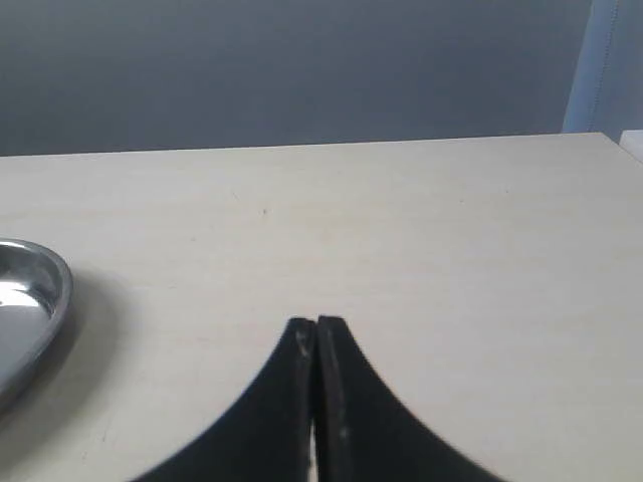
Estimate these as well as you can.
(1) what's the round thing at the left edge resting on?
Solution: It's resting on the pale wood-look tabletop.
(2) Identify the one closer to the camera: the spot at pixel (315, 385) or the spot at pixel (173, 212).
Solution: spot at pixel (315, 385)
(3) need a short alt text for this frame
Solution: Wrist camera view of a mostly empty pale table with a metal dish partly in view at the left and dark gripper fingers at the bottom.
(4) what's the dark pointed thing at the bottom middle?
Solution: the gripper's fingers
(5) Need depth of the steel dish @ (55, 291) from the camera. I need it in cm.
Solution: 37
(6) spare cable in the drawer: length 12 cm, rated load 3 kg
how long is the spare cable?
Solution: 12 cm
